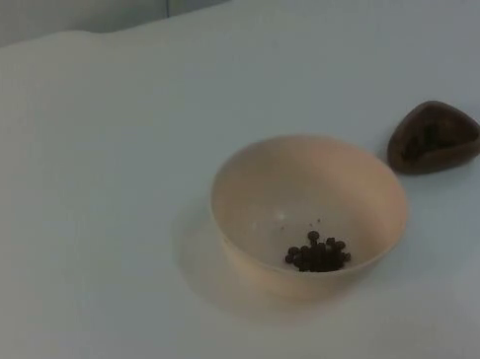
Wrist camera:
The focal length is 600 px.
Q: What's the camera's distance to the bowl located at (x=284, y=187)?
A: 518 mm
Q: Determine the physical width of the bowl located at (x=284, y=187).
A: 147 mm
